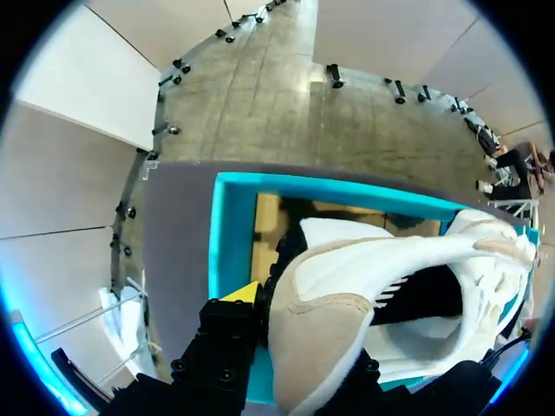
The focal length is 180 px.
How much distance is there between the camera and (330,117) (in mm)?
1024

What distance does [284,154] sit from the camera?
3.439 ft

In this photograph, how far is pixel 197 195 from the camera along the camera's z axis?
11.67 inches

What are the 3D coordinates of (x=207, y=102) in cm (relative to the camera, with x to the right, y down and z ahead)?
(-49.9, -80.1, 110.1)

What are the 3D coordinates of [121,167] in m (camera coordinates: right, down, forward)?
(-1.103, -0.319, 0.938)

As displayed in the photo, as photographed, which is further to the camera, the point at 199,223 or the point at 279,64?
the point at 279,64

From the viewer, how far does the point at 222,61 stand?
1.095 metres

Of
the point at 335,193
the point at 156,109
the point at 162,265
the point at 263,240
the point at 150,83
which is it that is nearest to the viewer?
the point at 335,193

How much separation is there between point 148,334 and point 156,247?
171.0 centimetres

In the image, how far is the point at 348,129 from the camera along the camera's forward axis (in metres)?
1.015

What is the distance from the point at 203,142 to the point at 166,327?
110.4cm

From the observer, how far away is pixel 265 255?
282 mm

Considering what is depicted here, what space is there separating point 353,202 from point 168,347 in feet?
1.745

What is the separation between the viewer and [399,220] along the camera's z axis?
260 millimetres

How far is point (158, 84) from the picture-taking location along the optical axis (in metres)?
1.021

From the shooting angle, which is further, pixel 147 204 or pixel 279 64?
pixel 279 64

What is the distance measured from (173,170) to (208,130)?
96.3 cm

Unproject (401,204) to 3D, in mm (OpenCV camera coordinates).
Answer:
(134, -8, 162)

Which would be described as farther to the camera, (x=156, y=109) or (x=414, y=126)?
(x=156, y=109)

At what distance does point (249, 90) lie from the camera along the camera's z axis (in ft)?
3.515

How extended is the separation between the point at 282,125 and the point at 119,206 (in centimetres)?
147.9

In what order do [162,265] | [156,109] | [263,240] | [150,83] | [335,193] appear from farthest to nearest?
[156,109] → [150,83] → [162,265] → [263,240] → [335,193]

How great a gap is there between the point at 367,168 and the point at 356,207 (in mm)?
889
